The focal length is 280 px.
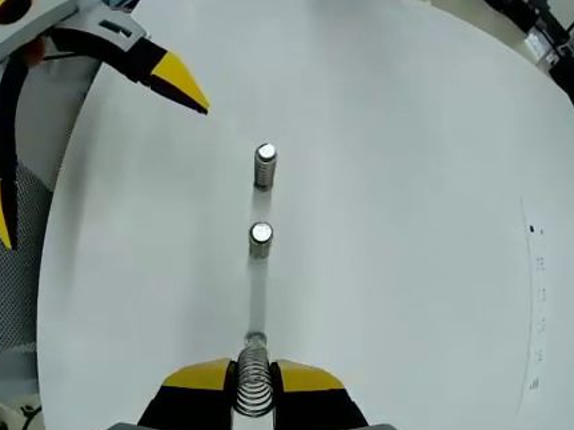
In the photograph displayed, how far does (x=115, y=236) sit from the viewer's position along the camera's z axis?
213 mm

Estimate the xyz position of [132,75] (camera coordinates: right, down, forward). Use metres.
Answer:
(-0.097, -0.095, 0.150)

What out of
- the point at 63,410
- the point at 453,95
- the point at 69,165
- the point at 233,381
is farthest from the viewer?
the point at 453,95

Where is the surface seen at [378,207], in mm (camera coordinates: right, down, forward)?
(85, -8, 253)

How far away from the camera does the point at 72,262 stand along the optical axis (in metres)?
0.199

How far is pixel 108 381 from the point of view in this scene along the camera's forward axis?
173 millimetres

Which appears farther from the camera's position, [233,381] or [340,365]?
[340,365]

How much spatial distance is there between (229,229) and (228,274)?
3.7 centimetres

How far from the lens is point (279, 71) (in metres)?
0.289

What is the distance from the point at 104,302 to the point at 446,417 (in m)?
0.352

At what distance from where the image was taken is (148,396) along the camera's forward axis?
176 mm

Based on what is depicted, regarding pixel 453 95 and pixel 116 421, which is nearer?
pixel 116 421

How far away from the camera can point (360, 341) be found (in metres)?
0.214

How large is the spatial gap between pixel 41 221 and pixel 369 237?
35.3 centimetres

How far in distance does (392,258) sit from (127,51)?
0.855 feet

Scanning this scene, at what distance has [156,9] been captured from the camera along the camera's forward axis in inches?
12.46

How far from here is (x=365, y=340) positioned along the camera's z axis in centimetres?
21.5
